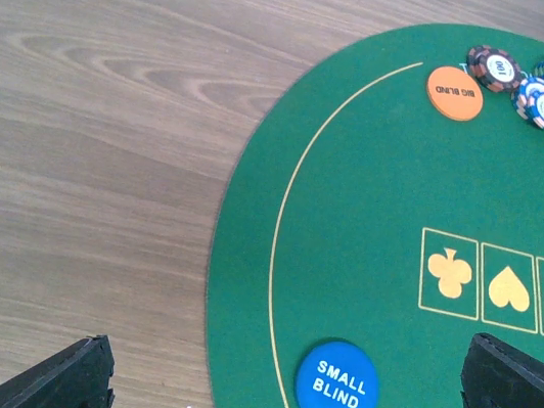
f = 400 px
Prompt: If the robot collected items in top-down order as shown in the photo, which of the orange disc or the blue chip near [337, 389] would be collected earlier?
Response: the orange disc

Prompt: In a frame centered on the blue chip near [337, 389] with image x pointing right, is the x coordinate of the orange disc positive or negative?
Response: positive

Prompt: In a copy of this image mirrored left-to-right, is the blue chip near [337, 389] to the right or left of the orange disc?
Response: right

